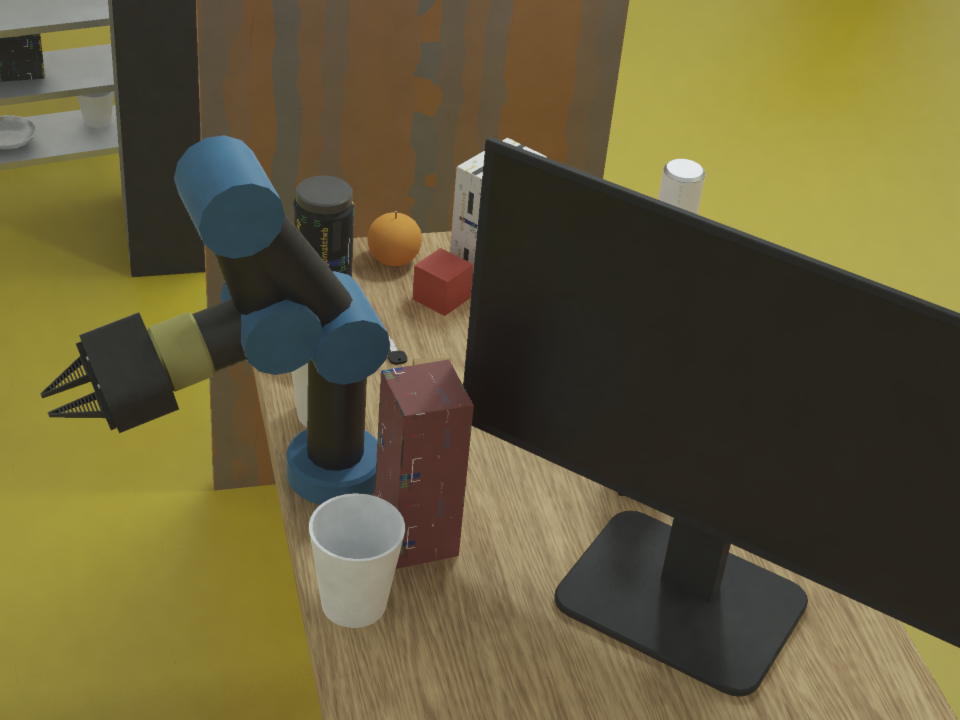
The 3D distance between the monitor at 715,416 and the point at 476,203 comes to 0.57m.
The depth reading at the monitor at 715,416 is 1.45m.
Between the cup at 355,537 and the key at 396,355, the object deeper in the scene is the key.
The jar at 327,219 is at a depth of 1.87m.
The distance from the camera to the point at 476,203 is 1.92m.
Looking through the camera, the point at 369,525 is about 1.55m away.
